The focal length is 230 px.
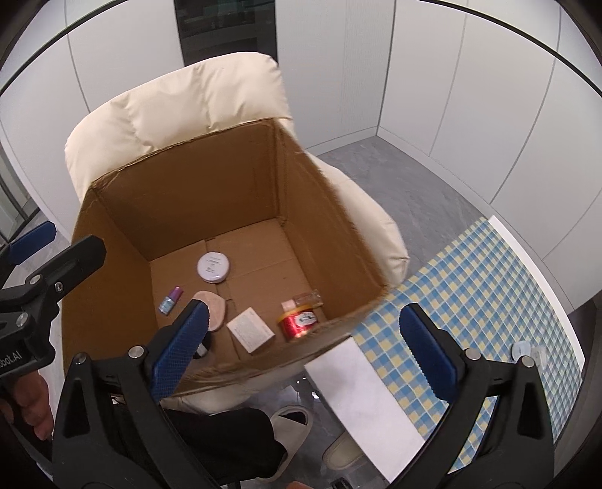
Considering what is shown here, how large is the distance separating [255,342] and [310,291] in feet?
0.415

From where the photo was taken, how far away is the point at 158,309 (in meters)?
0.351

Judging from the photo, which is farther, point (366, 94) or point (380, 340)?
point (366, 94)

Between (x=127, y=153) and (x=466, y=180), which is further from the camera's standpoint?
(x=466, y=180)

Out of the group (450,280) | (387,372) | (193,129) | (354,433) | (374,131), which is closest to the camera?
(354,433)

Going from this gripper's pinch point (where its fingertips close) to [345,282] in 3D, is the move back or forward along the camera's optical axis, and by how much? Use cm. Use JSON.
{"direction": "forward", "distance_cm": 11.4}

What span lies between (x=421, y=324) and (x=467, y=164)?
1.395 metres

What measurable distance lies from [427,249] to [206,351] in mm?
1003

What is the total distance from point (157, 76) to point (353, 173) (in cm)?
110.9

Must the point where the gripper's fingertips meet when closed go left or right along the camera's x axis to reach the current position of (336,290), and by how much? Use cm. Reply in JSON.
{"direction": "right", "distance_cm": 4.2}

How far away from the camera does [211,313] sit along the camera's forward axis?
33.8 cm

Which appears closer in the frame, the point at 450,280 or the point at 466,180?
the point at 450,280

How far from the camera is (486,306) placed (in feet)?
1.025

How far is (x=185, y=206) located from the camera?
0.348 meters

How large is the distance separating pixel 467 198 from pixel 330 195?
4.486 feet

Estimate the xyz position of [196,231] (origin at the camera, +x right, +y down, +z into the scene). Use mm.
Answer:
(-197, -19, 405)

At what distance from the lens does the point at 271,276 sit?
399 millimetres

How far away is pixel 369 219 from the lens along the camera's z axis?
1.123 feet

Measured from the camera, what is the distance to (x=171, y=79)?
14.02 inches

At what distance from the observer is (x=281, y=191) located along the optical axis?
39.6 centimetres

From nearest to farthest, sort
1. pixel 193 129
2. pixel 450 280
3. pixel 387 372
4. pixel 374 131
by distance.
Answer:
1. pixel 387 372
2. pixel 450 280
3. pixel 193 129
4. pixel 374 131

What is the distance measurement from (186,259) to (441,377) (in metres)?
0.442

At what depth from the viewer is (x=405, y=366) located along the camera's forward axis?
27.1 cm

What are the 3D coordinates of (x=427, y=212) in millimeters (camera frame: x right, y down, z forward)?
(672, -153, 1102)

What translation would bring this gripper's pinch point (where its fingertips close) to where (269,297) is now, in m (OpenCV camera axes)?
(-0.054, 0.057, 0.247)

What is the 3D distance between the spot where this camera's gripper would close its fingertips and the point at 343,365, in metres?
0.208

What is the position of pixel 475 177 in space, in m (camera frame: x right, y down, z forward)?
(1.006, -0.369, 1.023)
